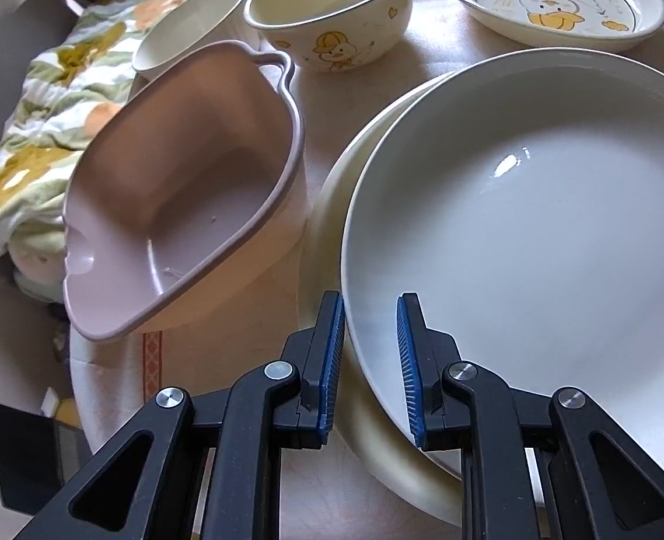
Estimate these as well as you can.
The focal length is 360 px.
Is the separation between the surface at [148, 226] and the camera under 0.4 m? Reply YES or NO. YES.
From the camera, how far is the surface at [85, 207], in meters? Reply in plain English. In this image, the depth of the surface at [85, 207] is roughly 0.180 m.
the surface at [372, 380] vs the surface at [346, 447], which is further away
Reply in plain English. Between the surface at [372, 380] and the surface at [346, 447], the one lying at greater depth is the surface at [346, 447].
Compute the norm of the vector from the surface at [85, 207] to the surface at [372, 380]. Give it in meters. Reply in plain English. Going straight from the surface at [85, 207] to the surface at [372, 380] covers 0.190 m.
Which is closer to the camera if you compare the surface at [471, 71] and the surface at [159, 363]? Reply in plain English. The nearer to the camera, of the surface at [471, 71] and the surface at [159, 363], is the surface at [471, 71].
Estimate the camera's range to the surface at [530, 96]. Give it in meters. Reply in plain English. The scene depth at the surface at [530, 96] is 0.127 m.
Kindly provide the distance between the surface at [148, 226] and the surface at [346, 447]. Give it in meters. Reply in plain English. A straight line from the surface at [148, 226] to the surface at [346, 447] would be 0.178 m long.
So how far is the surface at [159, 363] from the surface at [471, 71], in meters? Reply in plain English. The distance of the surface at [159, 363] from the surface at [471, 71] is about 0.216 m.
